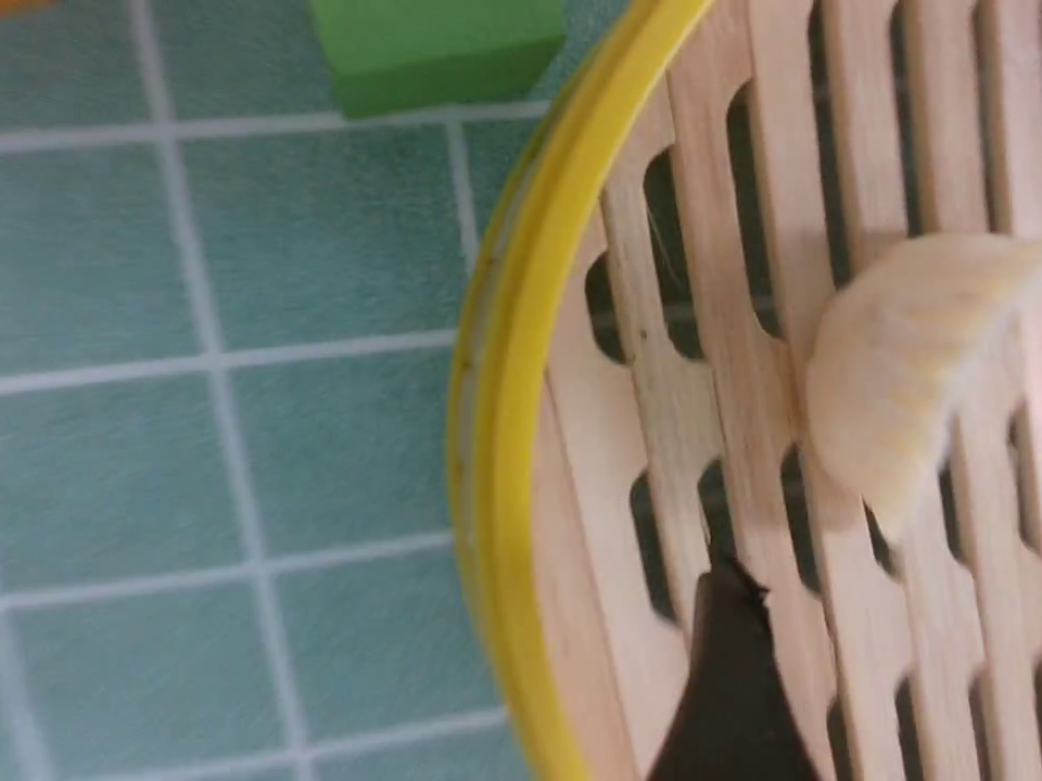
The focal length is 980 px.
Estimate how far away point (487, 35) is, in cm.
13.2
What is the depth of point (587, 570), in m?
0.15
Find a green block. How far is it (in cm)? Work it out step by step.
Position in the image: (420, 52)
Opposite edges: (327, 59), (551, 59)
Span in pixels = 551 - 327 = 224 px
Real span ≈ 3.2 cm
Distance from the camera = focal length × real span / span in pixels = 980 × 3.2 / 224 = 14.0 cm
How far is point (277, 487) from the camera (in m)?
0.17
